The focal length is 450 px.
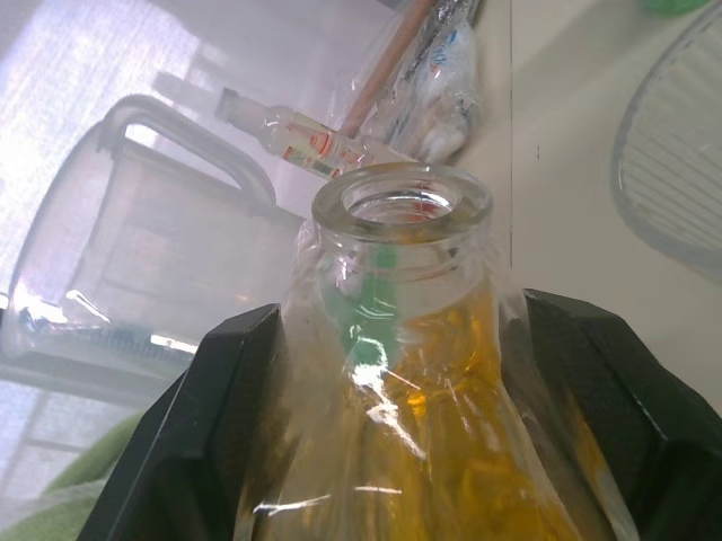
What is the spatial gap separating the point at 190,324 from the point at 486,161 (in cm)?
24.7

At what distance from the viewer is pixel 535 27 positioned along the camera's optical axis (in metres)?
0.34

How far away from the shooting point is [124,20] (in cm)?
73.1

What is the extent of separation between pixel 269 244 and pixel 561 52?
0.25m

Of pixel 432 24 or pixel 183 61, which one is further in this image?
pixel 183 61

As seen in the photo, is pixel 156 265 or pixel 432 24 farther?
pixel 432 24

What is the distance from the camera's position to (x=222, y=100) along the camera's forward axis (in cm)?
50.5

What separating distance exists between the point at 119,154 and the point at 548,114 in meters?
0.29

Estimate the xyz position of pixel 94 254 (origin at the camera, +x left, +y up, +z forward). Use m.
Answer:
(0.172, 0.011, 0.283)

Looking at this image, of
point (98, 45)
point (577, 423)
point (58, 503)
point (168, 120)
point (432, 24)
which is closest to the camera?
point (577, 423)

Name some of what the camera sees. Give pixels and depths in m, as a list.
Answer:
- square bottle (399, 371): 0.080 m

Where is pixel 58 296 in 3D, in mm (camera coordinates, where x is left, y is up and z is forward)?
(194, -17, 281)

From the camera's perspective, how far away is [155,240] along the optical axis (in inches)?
11.78

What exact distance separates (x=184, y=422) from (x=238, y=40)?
0.97 m

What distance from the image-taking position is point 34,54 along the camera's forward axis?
64.4 cm

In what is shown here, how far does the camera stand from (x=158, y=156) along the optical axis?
0.32m

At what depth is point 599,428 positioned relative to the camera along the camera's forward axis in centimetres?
6.9

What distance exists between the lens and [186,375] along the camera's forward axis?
0.07 meters
